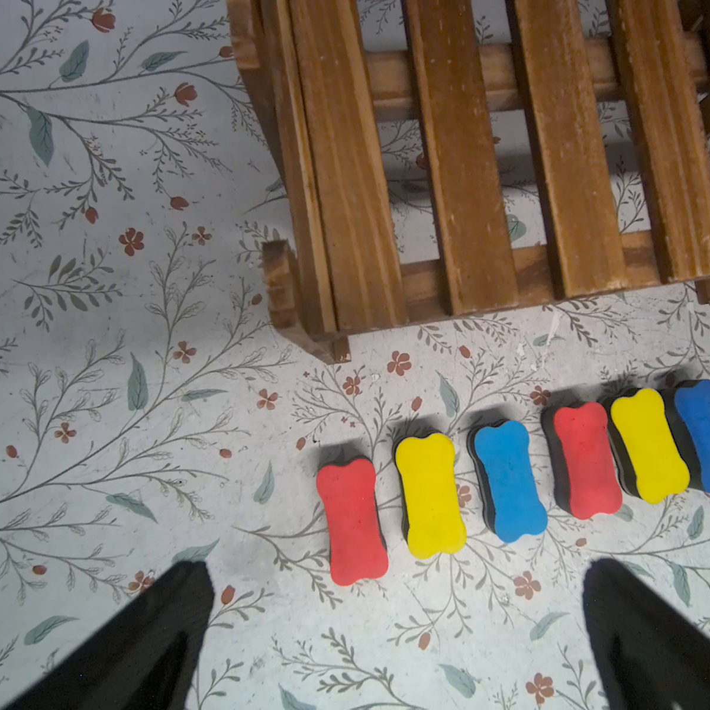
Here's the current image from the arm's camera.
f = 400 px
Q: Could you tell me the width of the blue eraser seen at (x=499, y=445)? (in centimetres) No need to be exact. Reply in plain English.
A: Somewhere near 3 cm.
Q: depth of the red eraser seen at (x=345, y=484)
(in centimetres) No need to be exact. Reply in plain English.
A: Depth: 25 cm.
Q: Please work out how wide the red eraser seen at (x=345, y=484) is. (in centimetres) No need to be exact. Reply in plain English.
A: Close to 3 cm.
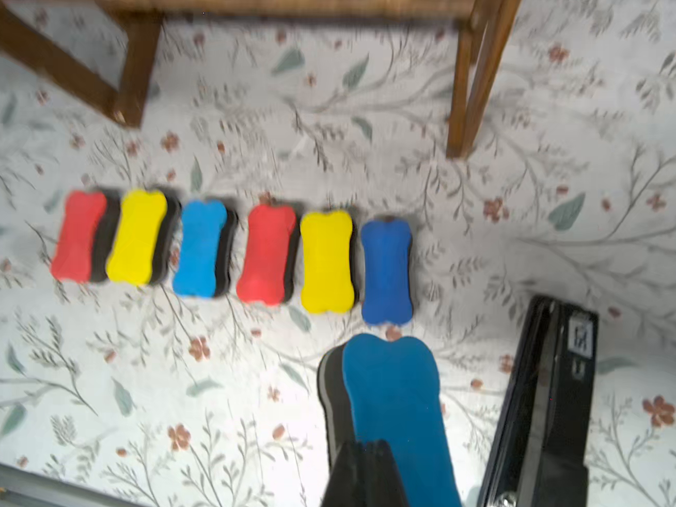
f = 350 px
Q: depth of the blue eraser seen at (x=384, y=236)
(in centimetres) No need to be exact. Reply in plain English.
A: Depth: 25 cm.
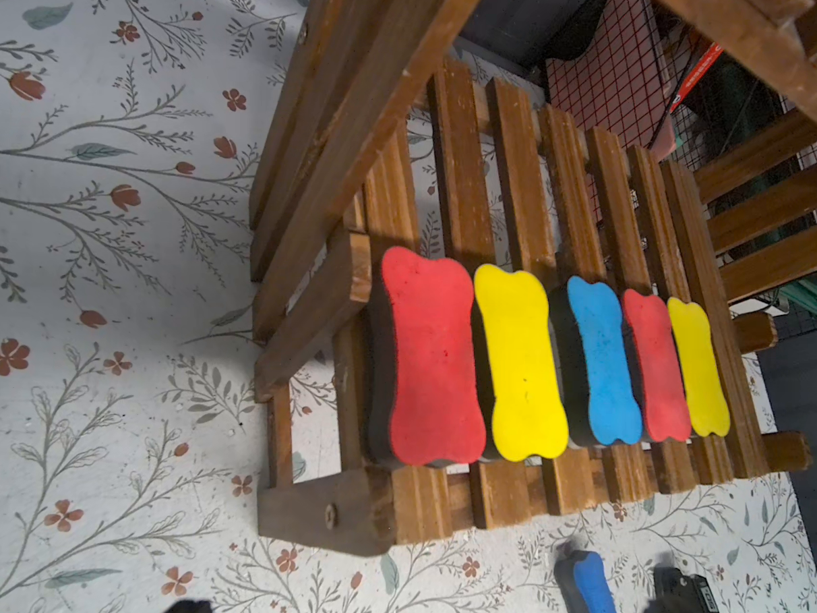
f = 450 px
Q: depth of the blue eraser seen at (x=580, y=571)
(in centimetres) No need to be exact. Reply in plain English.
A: Depth: 35 cm.
